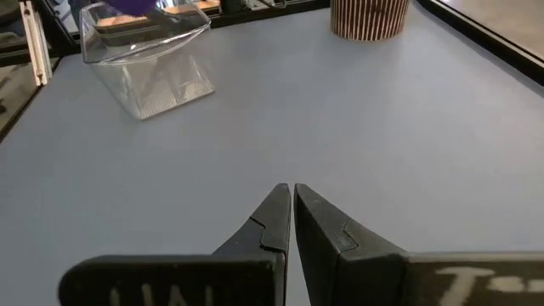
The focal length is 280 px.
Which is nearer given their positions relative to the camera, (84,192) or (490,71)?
(84,192)

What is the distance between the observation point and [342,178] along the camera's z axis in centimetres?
27.0

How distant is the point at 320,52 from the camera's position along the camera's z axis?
1.476ft

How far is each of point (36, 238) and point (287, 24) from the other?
1.659 feet

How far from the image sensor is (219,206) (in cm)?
26.6

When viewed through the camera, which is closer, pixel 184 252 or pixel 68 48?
pixel 184 252

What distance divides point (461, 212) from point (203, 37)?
51.6cm

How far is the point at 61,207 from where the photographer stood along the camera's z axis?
0.291 meters

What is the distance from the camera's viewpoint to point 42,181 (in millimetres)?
322

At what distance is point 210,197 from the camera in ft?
0.904

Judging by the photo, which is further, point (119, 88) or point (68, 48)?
point (68, 48)

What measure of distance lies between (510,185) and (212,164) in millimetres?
280

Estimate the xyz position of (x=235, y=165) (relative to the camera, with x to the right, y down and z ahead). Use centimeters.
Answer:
(-3.5, 1.1, 30.1)

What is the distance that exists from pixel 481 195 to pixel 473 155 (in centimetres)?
4.8

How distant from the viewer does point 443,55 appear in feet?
1.308

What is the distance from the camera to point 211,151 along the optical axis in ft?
1.053

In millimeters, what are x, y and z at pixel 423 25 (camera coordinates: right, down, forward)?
(262, -219, 469)

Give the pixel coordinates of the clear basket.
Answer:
(149, 59)
